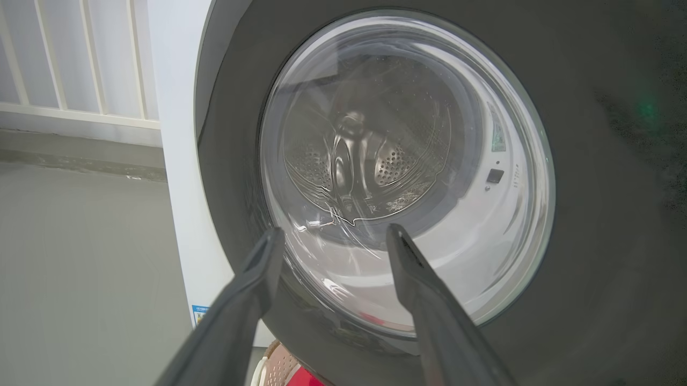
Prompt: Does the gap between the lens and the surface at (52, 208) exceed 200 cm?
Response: no

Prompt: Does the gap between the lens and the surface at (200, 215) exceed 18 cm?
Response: yes

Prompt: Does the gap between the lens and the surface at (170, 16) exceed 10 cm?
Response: yes

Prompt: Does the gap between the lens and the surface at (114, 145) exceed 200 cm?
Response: no

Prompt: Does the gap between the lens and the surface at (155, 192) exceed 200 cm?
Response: no

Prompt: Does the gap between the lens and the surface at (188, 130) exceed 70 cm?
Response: no

